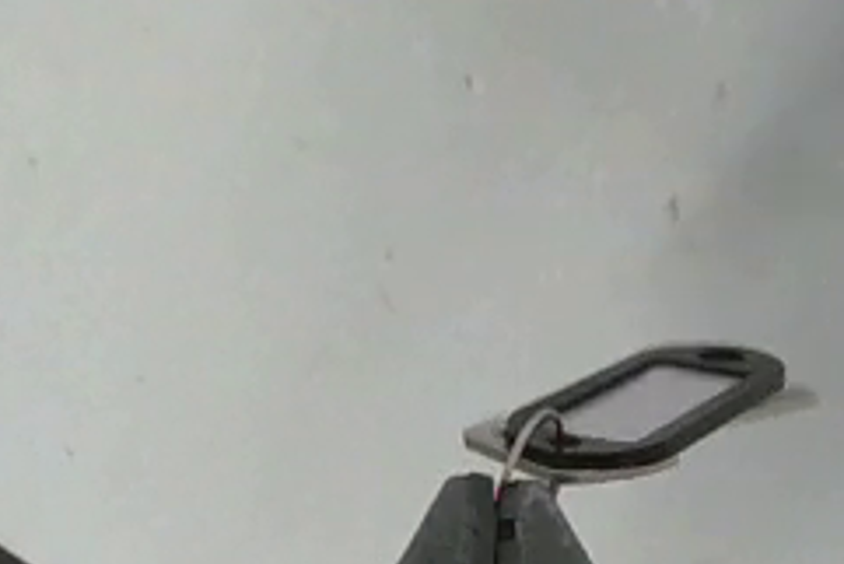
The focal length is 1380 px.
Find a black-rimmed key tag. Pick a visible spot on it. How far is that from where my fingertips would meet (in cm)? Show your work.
Where the fingertips would meet: at (498, 503), depth ≈ 14.9 cm
Black-rimmed key tag: at (639, 411), depth ≈ 23.0 cm
Ahead = object depth − fingertip depth = 23.0 − 14.9 = 8.1 cm
Right of the fingertips ≈ 2.3 cm
Down from the fingertips ≈ -0.6 cm
Total distance = √(ahead² + right² + down²) = √(8.1² + 2.3² + (-0.6)²) = 8.4 cm
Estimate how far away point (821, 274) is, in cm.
22.1
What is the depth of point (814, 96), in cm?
21.3
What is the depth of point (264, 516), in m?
0.259
